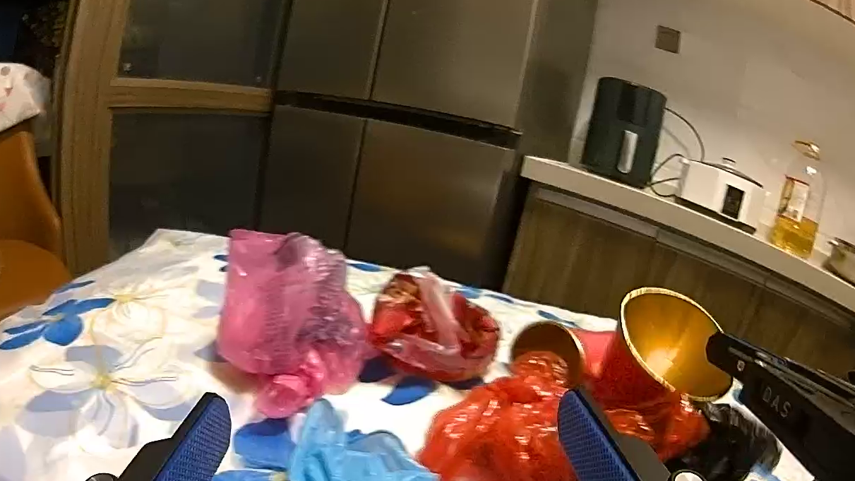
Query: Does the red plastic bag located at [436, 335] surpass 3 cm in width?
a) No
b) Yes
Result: b
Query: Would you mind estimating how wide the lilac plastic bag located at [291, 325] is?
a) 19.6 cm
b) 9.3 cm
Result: b
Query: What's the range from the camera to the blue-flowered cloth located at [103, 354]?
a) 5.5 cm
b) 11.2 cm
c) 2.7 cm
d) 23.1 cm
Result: d
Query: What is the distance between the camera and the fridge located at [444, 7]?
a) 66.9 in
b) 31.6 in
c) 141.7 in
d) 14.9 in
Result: b
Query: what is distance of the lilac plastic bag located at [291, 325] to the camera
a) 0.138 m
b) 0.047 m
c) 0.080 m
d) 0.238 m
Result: d
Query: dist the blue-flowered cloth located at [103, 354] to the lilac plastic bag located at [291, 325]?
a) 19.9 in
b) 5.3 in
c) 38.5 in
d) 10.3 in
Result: b
